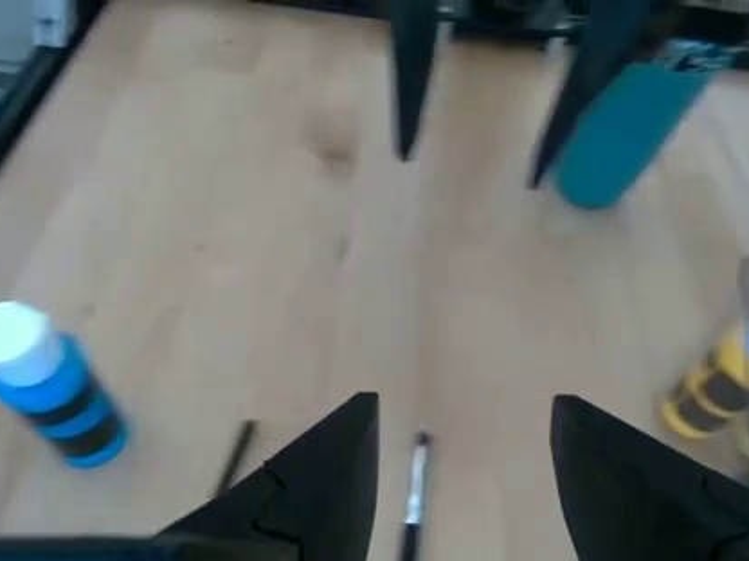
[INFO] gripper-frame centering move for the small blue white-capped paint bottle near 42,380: left 16 cm; down 5 cm
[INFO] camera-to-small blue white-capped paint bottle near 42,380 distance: 22 cm
